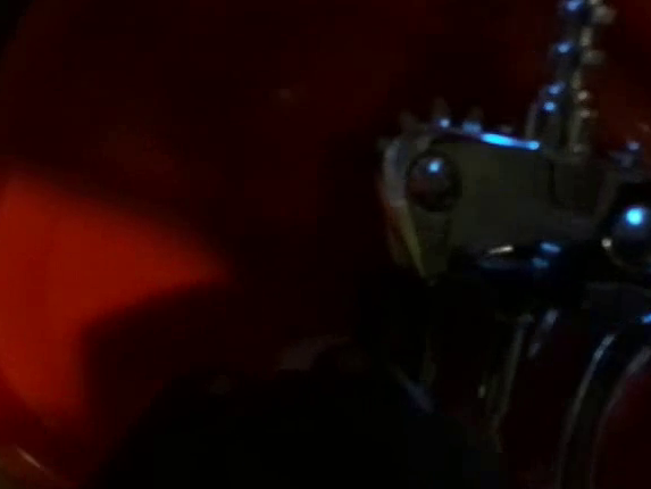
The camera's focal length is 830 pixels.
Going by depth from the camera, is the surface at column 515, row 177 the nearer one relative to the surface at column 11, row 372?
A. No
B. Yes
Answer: B.
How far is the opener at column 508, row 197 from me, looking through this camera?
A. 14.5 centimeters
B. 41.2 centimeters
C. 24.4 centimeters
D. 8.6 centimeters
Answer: A.
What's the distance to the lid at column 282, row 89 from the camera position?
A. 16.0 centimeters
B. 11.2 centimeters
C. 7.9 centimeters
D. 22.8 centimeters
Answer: A.
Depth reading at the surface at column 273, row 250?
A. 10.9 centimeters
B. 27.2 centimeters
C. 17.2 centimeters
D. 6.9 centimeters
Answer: C.
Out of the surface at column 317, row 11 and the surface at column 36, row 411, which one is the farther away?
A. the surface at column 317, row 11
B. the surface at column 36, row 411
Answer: B.
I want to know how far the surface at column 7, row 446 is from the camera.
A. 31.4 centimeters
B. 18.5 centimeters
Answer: B.
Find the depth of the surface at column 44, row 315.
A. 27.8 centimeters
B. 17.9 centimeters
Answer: B.
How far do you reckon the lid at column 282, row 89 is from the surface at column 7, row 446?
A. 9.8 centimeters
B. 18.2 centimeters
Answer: A.
